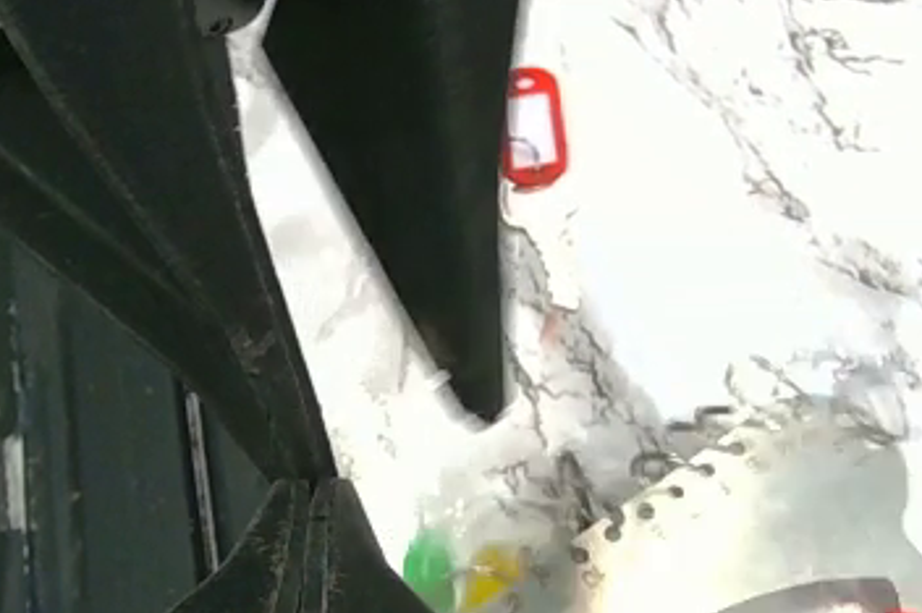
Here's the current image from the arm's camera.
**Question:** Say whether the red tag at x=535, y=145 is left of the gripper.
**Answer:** No.

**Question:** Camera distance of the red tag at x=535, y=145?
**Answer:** Roughly 348 mm.

